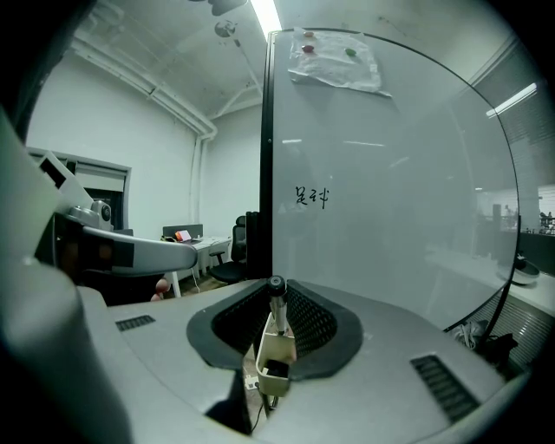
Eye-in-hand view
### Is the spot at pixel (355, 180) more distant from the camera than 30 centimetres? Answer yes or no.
no

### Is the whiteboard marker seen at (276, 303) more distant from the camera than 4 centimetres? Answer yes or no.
yes

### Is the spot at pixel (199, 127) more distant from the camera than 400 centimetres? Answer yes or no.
no

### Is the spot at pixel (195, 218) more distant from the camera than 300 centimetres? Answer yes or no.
no

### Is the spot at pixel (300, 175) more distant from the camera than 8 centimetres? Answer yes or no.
yes

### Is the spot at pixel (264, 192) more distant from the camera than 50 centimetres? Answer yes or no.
no

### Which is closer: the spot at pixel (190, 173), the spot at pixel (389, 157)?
the spot at pixel (389, 157)

